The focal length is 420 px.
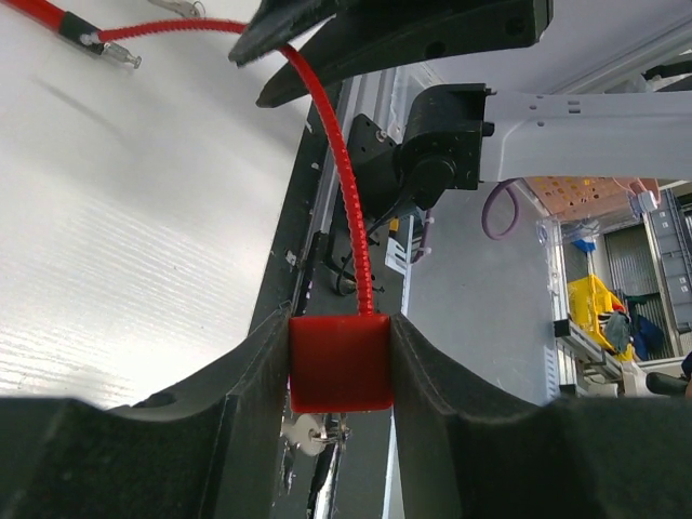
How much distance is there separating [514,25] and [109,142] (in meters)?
0.257

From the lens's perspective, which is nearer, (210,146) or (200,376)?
(200,376)

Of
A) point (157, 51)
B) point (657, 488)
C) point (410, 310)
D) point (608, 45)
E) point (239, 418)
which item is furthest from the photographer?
point (608, 45)

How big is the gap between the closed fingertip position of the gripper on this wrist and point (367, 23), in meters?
0.127

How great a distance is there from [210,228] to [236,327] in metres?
0.077

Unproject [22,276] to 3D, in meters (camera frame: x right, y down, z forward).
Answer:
(-0.181, 0.006, 0.230)

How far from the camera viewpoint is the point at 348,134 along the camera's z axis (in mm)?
463

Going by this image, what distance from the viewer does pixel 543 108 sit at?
32.6 centimetres

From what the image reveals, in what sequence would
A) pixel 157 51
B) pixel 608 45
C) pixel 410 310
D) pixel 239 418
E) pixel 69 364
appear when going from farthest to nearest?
pixel 608 45 → pixel 410 310 → pixel 157 51 → pixel 69 364 → pixel 239 418

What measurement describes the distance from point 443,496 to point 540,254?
30.14 inches

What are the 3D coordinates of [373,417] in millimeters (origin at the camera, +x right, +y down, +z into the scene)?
(22, 137, 377)

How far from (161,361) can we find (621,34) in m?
0.687

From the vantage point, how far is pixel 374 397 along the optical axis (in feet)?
0.432

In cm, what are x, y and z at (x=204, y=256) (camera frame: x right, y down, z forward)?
(-10.6, -0.6, 31.0)

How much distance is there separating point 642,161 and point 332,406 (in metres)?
0.313

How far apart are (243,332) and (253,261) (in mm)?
58

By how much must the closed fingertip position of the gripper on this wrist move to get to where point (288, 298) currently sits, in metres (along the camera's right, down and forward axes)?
(-0.050, 0.011, 0.225)

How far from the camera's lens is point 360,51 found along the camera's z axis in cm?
17.7

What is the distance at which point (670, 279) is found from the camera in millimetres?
2997

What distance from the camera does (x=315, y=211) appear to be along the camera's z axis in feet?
1.382

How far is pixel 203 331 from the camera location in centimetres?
29.5

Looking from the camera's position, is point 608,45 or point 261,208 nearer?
point 261,208

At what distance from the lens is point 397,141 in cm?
51.9

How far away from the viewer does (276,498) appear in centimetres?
29.8

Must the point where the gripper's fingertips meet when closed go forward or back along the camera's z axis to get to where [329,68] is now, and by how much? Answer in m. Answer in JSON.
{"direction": "forward", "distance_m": 0.031}

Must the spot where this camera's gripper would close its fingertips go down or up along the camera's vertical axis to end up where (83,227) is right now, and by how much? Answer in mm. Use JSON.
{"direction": "up", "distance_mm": 42}

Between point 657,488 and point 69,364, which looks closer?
point 657,488
